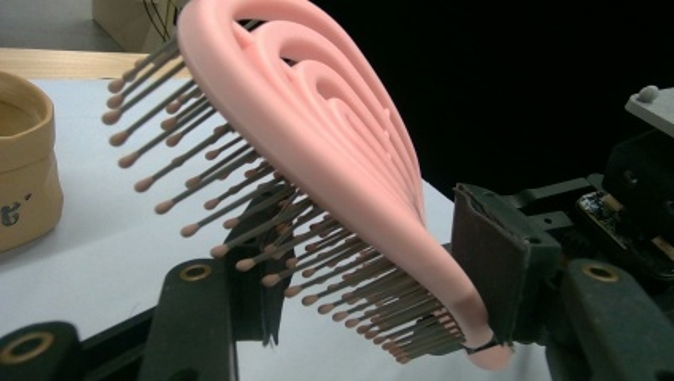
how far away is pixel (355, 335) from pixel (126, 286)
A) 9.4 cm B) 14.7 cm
B

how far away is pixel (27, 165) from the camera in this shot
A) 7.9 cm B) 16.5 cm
B

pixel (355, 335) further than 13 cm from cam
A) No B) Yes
B

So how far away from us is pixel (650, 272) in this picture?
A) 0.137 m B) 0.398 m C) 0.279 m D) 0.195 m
A

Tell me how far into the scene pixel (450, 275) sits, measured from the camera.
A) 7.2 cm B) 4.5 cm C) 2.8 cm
A

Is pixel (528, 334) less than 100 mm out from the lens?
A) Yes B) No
A

